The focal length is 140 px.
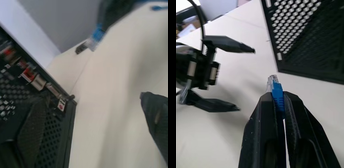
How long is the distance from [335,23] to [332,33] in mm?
15

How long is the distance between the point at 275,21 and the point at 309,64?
9.6 centimetres

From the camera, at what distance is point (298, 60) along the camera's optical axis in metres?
0.25

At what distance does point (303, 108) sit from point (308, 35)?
17.1 cm

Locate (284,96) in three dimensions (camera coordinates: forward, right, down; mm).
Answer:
(88, 15, 8)

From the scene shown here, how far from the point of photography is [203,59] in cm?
19.4

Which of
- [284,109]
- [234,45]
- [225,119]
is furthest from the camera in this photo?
[225,119]

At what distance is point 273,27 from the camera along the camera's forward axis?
229 mm

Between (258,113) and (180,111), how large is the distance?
0.29 meters

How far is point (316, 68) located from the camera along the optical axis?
248mm

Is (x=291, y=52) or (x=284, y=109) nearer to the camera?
(x=284, y=109)

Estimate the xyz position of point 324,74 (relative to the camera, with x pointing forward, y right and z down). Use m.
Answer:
(0.248, 0.118, -0.018)

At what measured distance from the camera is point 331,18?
0.18 metres

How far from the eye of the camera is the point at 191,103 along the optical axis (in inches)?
7.56

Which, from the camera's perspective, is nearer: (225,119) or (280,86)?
(280,86)

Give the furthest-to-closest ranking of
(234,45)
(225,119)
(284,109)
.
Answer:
(225,119)
(234,45)
(284,109)

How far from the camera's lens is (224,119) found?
0.25 m

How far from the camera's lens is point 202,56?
19.4 centimetres

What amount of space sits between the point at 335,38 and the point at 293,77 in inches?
4.51

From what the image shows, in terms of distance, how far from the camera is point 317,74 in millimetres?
257

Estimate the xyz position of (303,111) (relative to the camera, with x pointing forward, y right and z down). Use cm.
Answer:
(6.9, 2.2, 1.4)

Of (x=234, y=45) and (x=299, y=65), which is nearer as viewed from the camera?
(x=234, y=45)

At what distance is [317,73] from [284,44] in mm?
82
